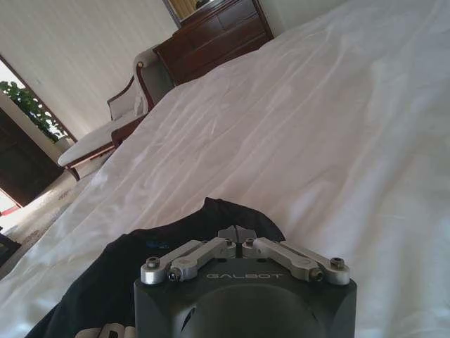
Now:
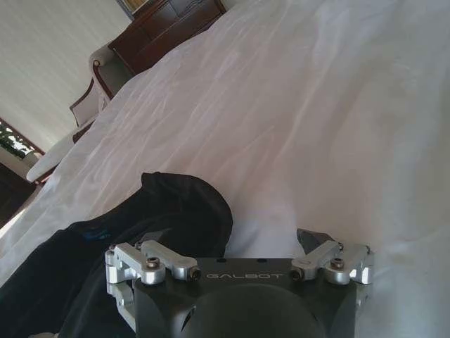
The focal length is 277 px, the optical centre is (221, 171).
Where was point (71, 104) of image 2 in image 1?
[109, 98]
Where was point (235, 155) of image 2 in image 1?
[290, 194]
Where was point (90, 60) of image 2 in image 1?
[134, 61]
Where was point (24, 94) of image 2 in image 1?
[68, 83]
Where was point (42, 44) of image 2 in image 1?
[92, 40]
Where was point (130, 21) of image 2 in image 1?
[177, 28]
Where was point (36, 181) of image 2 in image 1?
[66, 166]
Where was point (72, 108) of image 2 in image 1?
[109, 102]
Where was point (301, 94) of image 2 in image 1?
[356, 149]
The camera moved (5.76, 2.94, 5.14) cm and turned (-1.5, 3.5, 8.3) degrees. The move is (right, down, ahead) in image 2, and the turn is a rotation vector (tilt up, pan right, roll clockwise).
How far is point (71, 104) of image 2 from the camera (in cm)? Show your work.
In image 1: (109, 98)
Lens distortion: small
Without the rotation = (109, 98) rotated by (1.5, -3.5, -8.3) degrees = (78, 107)
Shift in x = 78 − 71 = 7 px, too small to triangulate
Depth by eye ≈ 350.4 cm
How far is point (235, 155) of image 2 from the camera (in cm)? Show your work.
In image 1: (290, 194)
Lens distortion: small
Without the rotation = (290, 194) rotated by (1.5, -3.5, -8.3) degrees = (274, 178)
Shift in x = 274 − 235 = 39 px
Pixels from centre = 274 − 221 = 53 px
Depth = (focal length × move right − pixels from centre × move ahead) / shift = (277 × 5.76 − 53 × 5.14) / 39 = (1595.52 − 272.42) / 39 = 1323.1 / 39 = 33.9 cm
